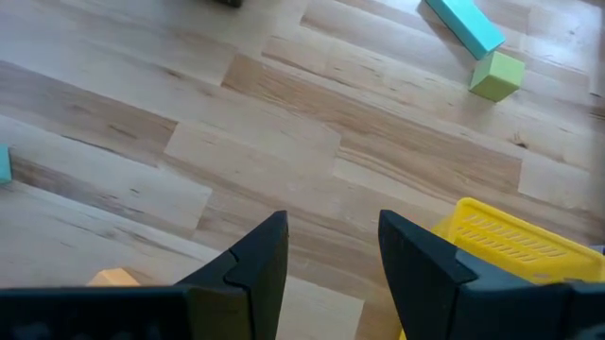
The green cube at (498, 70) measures 1.7 inches across.
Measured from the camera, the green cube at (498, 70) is 11.0 inches away.
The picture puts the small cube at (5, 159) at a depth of 9.3 inches.
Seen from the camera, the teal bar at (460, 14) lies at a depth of 12.1 inches.
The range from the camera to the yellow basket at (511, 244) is 9.3 inches.
